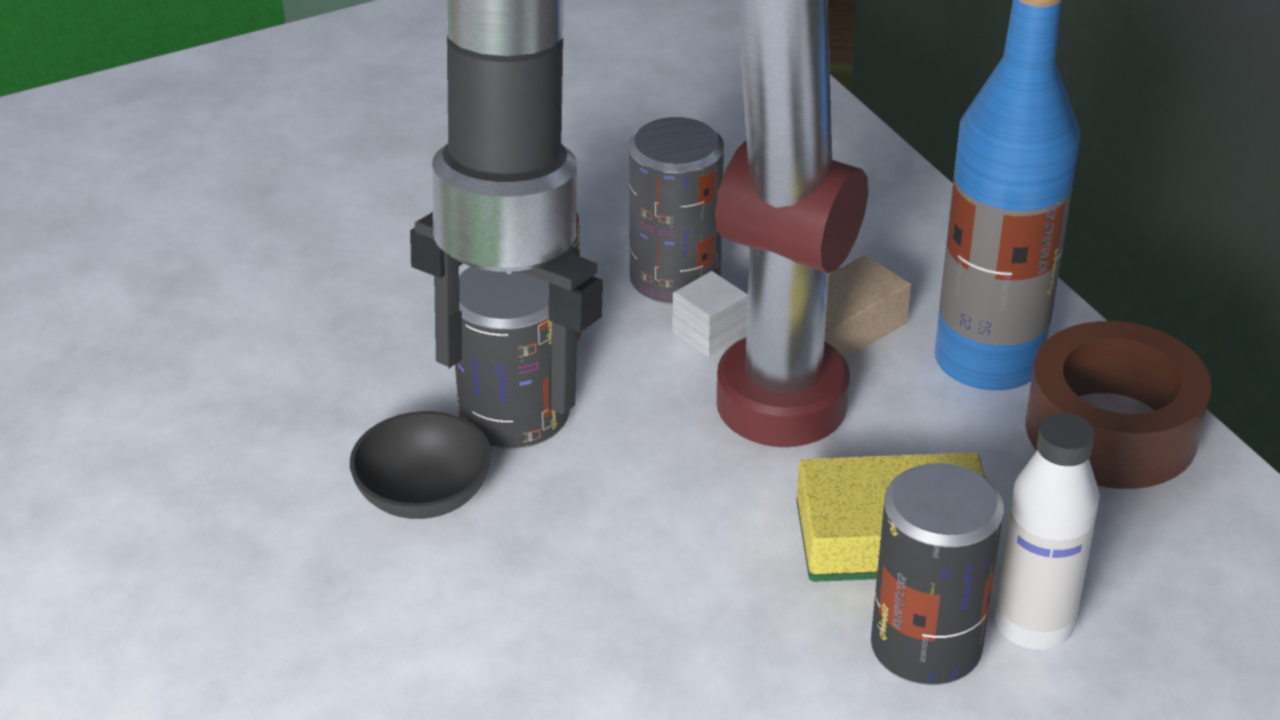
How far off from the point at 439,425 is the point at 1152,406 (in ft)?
1.565

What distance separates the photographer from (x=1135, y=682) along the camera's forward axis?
3.924 ft

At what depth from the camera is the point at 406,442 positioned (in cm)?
133.9

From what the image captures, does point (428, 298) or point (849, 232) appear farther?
point (428, 298)

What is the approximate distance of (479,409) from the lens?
52.49 inches

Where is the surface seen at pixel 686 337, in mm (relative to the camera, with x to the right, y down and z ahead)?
(32, -16, 1435)

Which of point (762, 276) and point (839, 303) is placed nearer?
point (762, 276)

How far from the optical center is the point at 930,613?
3.779 feet

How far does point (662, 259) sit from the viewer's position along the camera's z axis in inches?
56.73

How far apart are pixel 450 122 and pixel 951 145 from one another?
1.161 meters

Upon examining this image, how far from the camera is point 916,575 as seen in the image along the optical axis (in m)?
1.137

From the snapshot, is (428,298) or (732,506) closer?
(732,506)

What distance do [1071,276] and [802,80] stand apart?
31.04 inches

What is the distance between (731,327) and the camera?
1425 mm

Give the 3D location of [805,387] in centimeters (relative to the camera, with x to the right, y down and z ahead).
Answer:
(10.8, 1.8, 134.4)

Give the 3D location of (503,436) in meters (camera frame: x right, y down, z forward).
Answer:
(-0.089, 0.050, 1.341)

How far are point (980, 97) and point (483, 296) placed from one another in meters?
0.337

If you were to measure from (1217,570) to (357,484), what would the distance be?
1.756ft

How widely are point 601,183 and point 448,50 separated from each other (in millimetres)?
683

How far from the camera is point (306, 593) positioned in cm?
125.4

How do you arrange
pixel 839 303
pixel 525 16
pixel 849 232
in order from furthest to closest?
1. pixel 839 303
2. pixel 849 232
3. pixel 525 16

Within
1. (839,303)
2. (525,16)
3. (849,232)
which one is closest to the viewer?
(525,16)

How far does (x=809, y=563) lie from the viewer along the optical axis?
125.3cm
